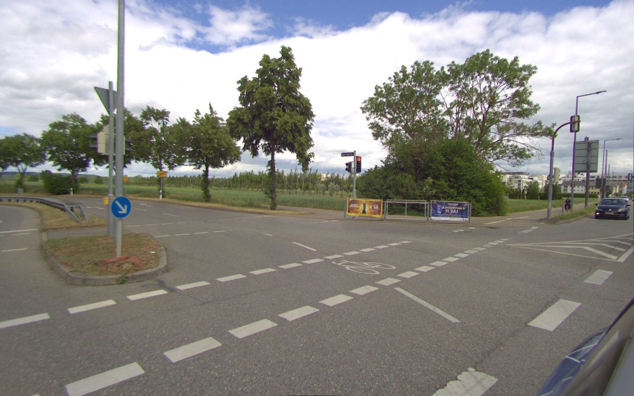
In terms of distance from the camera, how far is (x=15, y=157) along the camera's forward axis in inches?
1917

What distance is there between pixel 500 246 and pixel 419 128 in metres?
20.7

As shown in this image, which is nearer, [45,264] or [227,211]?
[45,264]

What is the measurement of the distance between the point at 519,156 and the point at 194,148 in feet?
98.7

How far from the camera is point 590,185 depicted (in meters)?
36.7

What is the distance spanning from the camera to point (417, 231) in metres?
12.5

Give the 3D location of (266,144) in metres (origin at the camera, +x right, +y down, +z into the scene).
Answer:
(-3.60, -3.78, 25.80)

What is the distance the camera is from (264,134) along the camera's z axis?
79.2 feet

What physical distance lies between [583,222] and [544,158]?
34.3 ft

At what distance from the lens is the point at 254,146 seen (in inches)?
999

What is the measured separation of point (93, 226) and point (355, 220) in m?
11.4

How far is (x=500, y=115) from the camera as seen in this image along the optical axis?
88.0ft

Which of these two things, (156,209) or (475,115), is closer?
(156,209)

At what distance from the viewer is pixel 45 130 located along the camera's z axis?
46.5 m

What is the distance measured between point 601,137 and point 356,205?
3613 cm

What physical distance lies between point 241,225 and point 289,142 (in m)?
9.11

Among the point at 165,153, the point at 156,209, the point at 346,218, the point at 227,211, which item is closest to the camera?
the point at 346,218

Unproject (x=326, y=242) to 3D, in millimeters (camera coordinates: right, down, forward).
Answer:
(399, 1371, 9614)

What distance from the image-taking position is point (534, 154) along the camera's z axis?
2966 centimetres

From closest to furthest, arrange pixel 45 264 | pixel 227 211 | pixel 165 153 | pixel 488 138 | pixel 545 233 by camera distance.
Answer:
pixel 45 264 < pixel 545 233 < pixel 227 211 < pixel 488 138 < pixel 165 153

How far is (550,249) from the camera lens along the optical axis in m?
8.97

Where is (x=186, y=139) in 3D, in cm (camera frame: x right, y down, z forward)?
(-1115, -466, 2882)

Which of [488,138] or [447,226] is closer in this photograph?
[447,226]
